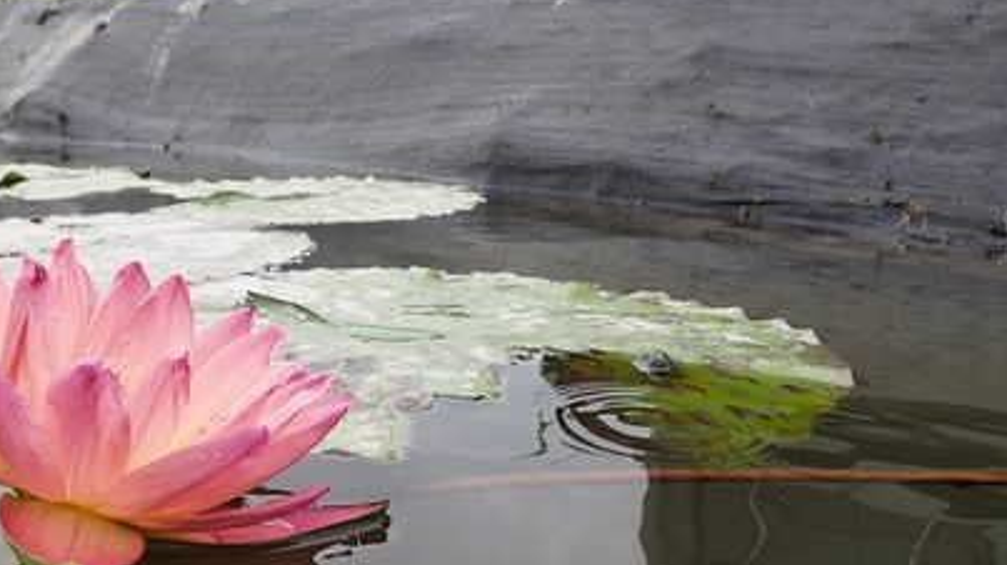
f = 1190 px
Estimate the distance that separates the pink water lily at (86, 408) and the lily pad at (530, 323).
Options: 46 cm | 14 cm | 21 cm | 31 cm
21 cm
